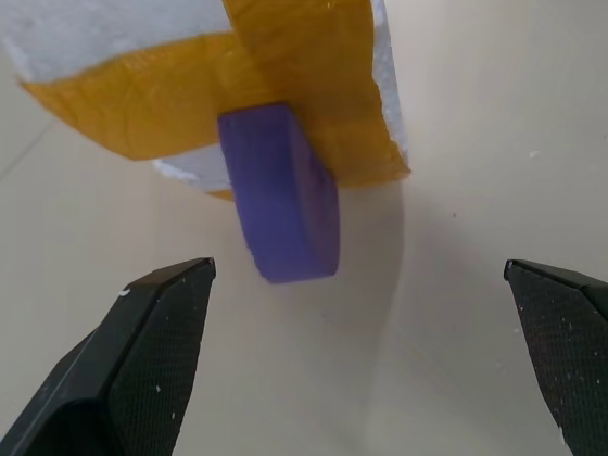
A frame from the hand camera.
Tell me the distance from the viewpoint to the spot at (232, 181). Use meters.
0.122 meters.

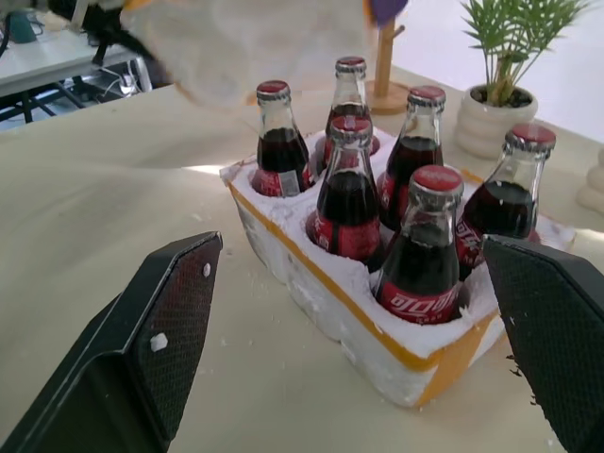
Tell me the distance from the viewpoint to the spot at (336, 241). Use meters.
0.268 meters.

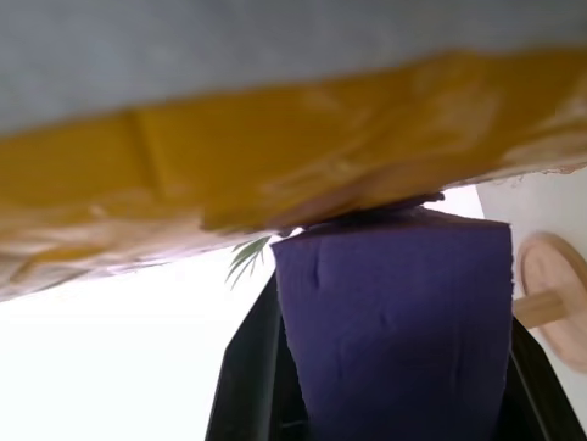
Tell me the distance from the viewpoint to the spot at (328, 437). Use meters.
0.065 meters.

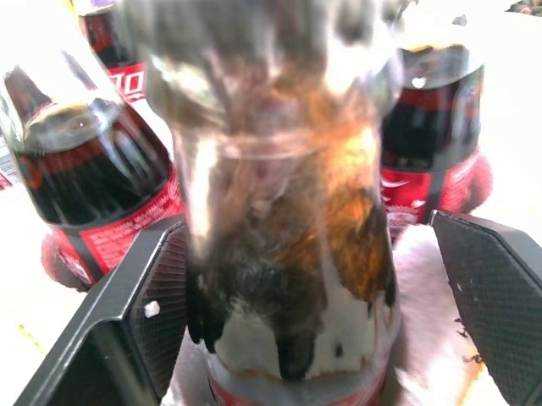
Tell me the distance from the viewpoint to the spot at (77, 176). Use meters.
0.102 meters.

